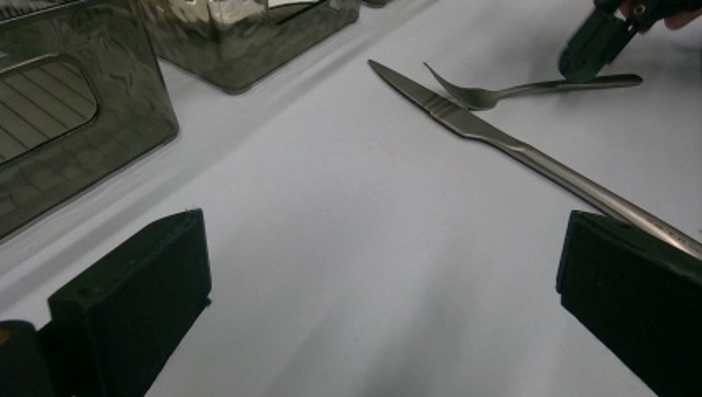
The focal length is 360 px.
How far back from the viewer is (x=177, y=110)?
0.708 feet

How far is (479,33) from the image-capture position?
0.311 meters

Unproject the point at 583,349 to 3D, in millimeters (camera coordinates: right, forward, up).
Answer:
(93, 143, -61)

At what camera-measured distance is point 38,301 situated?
13.9cm

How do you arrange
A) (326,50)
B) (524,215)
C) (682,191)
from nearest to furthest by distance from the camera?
(524,215) < (682,191) < (326,50)

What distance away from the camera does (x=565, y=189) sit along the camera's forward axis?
0.653 ft

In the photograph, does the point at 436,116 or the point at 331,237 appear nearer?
the point at 331,237

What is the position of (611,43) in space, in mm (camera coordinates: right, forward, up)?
(162, 221, 96)

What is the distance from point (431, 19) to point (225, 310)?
0.300 m

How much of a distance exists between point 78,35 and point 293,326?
0.141 metres

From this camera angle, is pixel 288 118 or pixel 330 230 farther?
pixel 288 118

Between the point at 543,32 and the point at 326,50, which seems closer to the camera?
the point at 326,50

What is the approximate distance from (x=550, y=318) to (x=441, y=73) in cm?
18.4

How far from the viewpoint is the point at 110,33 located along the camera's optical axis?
14.7 centimetres

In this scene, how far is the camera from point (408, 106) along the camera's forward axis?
237 millimetres

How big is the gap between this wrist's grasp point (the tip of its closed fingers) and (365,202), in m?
0.069

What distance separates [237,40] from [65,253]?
141 millimetres

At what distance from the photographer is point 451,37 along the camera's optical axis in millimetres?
304

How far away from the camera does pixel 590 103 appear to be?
256mm

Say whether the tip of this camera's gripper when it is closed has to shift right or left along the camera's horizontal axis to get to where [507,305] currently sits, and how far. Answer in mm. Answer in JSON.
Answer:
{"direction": "right", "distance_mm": 57}

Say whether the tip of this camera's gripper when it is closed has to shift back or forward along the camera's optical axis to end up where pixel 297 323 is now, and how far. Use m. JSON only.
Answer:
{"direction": "forward", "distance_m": 0.028}

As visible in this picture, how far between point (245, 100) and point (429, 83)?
128 mm

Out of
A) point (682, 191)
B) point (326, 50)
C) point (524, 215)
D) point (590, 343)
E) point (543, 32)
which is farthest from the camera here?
point (543, 32)

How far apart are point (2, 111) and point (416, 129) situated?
233 millimetres

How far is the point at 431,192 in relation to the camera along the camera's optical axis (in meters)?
0.190

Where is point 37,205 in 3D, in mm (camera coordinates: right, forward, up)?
(-139, 158, -3)

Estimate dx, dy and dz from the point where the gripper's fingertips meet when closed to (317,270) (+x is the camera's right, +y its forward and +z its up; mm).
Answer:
(-25, 44, -24)
